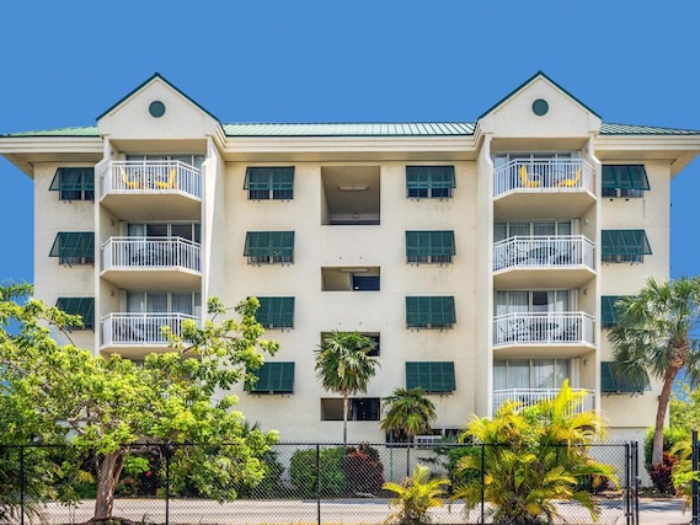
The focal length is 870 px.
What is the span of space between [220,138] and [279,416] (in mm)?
10935

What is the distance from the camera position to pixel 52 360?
64.9 feet

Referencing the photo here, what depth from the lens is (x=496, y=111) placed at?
3271 cm

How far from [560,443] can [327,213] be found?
19.4 m

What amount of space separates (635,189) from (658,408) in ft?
29.0

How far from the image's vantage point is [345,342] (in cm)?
3144

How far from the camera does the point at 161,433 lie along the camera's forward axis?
19.6 meters

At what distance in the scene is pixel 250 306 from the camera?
21.5 metres

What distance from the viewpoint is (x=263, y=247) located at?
112 feet

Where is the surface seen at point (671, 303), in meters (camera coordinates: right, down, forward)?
(11.15, 1.41, 30.26)

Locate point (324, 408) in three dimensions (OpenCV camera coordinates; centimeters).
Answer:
(-102, 578, 3441)

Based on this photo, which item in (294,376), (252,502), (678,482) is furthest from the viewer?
(294,376)

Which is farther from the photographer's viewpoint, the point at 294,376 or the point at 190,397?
the point at 294,376

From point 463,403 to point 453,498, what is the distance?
516 inches

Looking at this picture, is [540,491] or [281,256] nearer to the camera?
[540,491]

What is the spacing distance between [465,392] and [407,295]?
438cm

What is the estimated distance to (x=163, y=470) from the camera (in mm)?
23566

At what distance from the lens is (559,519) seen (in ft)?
72.1

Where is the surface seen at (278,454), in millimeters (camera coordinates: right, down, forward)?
(-2630, 7074, 32127)

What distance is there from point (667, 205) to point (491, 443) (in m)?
17.6

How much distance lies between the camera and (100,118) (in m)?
32.8

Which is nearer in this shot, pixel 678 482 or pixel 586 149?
pixel 678 482

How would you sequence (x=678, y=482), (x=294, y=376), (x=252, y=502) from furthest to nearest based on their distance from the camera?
(x=294, y=376), (x=252, y=502), (x=678, y=482)
